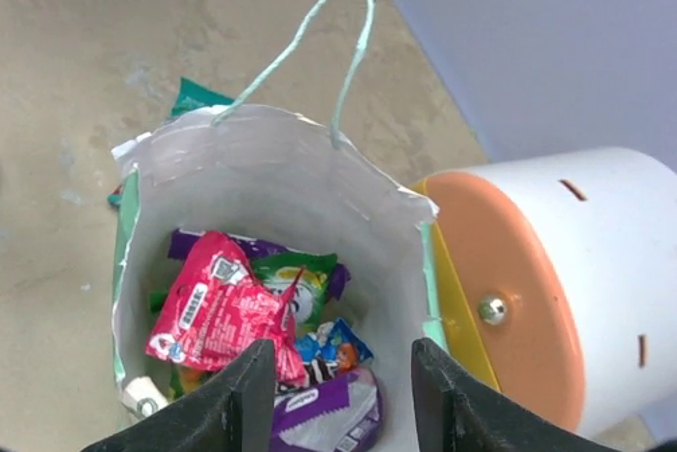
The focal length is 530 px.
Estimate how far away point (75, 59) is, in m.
0.52
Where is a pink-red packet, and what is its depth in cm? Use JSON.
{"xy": [218, 311], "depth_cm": 33.2}
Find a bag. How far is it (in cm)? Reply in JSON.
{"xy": [255, 171], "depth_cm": 34.0}
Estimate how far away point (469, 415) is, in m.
0.09
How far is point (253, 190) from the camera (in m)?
0.36
